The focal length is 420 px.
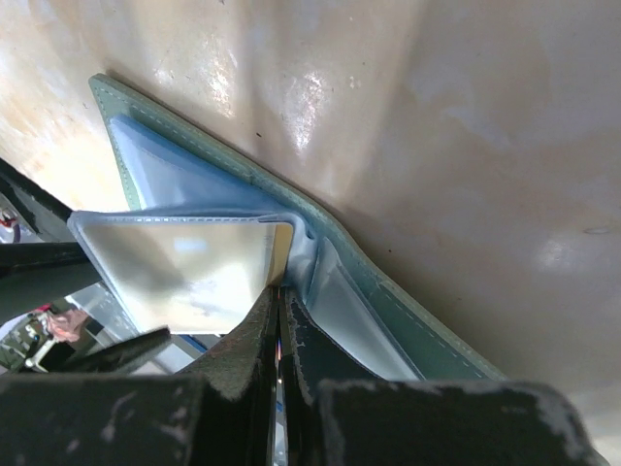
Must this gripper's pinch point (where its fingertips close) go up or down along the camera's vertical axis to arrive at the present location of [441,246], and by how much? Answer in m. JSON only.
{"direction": "up", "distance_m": 0.019}

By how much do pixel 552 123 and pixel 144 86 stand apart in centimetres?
10.0

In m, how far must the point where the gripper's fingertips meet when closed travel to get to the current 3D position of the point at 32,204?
0.302

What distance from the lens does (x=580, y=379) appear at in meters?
0.096

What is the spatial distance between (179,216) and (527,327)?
86mm

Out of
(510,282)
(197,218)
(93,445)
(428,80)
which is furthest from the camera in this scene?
(197,218)

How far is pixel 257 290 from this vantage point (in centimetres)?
13.9

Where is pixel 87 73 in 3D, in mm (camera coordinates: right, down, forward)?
(-69, -50, 127)

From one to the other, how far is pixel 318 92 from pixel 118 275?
8.6cm

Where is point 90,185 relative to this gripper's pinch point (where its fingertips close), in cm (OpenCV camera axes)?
(-10.3, -4.6, 6.3)

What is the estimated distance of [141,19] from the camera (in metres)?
0.094

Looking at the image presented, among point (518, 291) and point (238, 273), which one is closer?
point (518, 291)

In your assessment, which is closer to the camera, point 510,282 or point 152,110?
point 510,282

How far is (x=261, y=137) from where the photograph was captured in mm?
100

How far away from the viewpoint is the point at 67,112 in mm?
159

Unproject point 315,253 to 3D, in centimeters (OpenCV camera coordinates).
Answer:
(0.1, 0.6, 11.4)

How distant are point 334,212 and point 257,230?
0.86 inches

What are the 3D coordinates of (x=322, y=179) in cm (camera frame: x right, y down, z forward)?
(0.3, -1.2, 9.8)

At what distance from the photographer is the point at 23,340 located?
274.0cm

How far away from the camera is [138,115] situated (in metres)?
0.119

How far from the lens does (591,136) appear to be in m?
0.058

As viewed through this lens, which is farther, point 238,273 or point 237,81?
point 238,273

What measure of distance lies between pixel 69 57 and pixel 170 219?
0.222ft

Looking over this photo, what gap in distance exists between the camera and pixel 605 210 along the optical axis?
6.4 centimetres

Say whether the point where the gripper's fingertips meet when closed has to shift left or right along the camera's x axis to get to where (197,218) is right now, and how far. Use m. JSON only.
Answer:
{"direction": "left", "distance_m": 0.018}

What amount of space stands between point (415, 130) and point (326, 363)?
0.047m

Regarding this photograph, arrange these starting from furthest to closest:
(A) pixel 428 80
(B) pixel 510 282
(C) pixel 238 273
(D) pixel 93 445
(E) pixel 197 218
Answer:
(C) pixel 238 273 > (E) pixel 197 218 > (B) pixel 510 282 > (A) pixel 428 80 > (D) pixel 93 445
